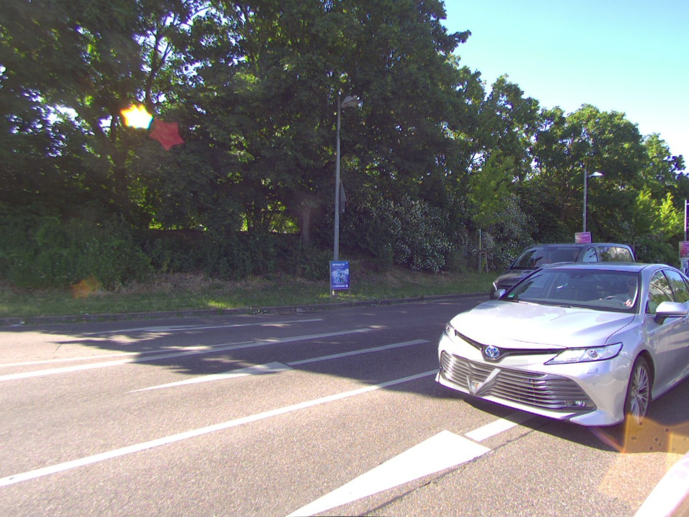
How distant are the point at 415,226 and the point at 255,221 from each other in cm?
757

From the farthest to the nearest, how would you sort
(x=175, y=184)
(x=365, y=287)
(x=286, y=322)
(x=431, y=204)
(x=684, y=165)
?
(x=684, y=165), (x=431, y=204), (x=365, y=287), (x=175, y=184), (x=286, y=322)

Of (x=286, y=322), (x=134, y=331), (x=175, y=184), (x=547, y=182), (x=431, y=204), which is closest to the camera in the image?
(x=134, y=331)

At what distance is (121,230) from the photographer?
13.5m

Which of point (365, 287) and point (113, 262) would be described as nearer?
point (113, 262)

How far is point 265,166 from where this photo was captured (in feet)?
45.5

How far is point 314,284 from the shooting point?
50.8ft

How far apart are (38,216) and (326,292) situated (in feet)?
30.2

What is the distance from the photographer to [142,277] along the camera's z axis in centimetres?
1281

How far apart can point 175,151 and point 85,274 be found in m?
4.08

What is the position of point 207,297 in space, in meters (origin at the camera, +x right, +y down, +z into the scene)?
(-3.82, 1.05, 11.92)

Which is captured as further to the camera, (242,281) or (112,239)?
(242,281)

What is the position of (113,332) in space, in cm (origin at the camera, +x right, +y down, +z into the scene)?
(-440, 136, 815)

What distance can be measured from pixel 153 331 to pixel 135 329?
496 mm

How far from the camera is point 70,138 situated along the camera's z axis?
438 inches

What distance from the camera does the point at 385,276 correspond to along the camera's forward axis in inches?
719

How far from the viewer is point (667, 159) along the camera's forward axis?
151ft

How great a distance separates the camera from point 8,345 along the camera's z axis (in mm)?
6954

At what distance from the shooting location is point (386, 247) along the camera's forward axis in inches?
720

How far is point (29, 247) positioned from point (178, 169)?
4.78m

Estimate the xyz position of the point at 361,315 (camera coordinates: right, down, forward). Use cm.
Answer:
(45, 138, 1078)

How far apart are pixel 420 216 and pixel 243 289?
10849mm

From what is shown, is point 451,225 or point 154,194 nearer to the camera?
point 154,194
